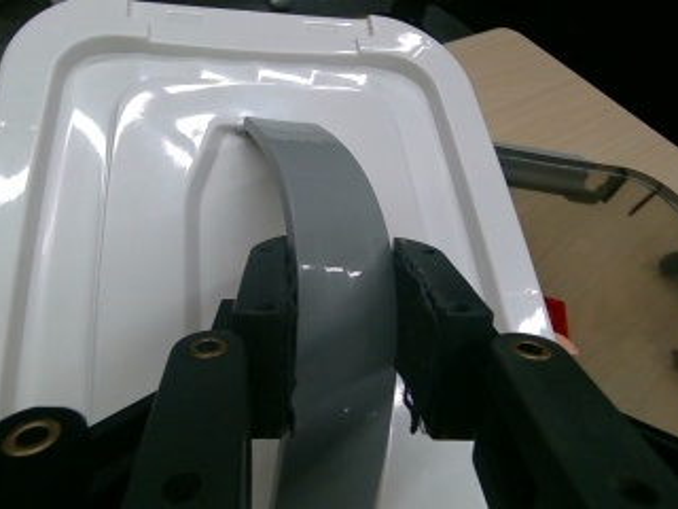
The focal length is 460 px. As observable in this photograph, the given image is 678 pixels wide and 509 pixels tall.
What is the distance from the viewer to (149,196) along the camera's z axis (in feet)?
0.453

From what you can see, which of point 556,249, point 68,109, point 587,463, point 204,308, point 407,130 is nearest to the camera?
point 587,463

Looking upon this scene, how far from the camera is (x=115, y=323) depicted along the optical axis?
112 mm

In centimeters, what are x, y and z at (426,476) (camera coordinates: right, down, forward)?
(2.0, 5.1, 10.8)

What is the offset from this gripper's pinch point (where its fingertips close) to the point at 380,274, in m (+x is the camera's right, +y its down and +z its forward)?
(0.007, -0.003, -0.020)

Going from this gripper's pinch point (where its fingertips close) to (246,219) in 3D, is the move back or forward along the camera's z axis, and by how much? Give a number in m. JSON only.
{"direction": "forward", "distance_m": 0.029}

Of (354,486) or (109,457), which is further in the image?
(354,486)

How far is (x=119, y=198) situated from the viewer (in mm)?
135

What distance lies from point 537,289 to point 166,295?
114 millimetres

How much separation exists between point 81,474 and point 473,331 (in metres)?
0.060

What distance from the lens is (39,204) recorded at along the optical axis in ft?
0.393

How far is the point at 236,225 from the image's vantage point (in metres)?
0.140

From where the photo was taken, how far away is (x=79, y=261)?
11.8 centimetres

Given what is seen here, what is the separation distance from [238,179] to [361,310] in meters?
0.080

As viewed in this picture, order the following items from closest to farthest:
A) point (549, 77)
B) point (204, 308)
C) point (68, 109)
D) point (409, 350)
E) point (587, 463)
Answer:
point (587, 463)
point (409, 350)
point (204, 308)
point (68, 109)
point (549, 77)

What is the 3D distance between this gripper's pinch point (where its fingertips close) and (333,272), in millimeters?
26

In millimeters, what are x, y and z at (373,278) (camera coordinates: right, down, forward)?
(7, 5, 93)

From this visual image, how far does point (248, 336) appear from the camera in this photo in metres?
0.074

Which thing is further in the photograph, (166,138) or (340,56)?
(340,56)

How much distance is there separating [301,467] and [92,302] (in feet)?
0.224

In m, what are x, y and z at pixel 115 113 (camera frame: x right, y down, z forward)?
(-0.077, -0.049, 0.153)

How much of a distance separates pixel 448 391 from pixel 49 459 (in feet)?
0.193

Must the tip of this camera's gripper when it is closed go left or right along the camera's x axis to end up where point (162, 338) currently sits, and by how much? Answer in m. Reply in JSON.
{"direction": "left", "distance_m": 0.046}

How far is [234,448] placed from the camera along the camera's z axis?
0.169 feet

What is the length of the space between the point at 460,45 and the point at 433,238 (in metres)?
0.548

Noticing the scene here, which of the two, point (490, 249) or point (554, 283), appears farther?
point (554, 283)

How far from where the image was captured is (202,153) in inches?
6.03
